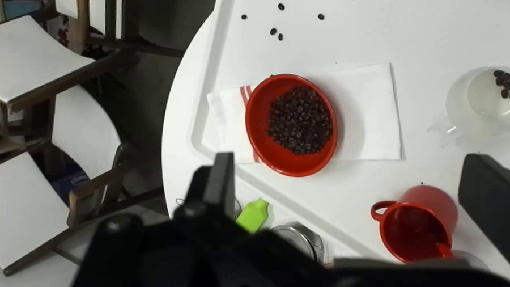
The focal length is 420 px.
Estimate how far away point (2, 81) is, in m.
1.259
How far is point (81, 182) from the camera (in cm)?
195.1
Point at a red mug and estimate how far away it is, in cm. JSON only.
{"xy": [429, 208], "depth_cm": 53.8}
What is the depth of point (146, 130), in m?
2.245
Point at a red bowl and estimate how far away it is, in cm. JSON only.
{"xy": [296, 165], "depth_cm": 66.7}
